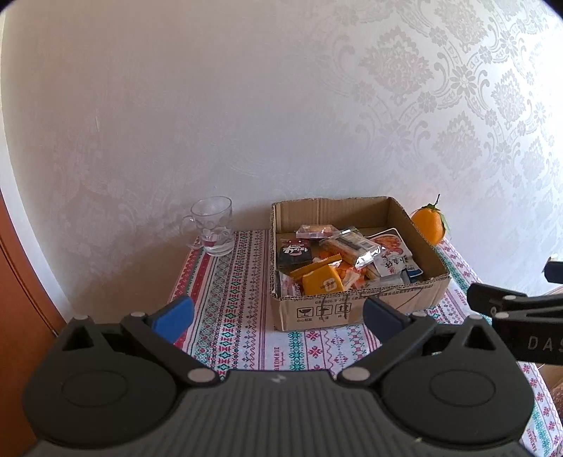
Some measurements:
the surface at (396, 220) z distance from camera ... 19.0 inches
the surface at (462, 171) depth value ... 19.4 inches
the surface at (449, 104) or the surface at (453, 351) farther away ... the surface at (449, 104)
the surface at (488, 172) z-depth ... 19.3 inches
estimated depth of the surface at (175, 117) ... 16.8 inches
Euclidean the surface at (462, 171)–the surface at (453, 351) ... 23.9 inches
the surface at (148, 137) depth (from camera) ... 17.4 inches
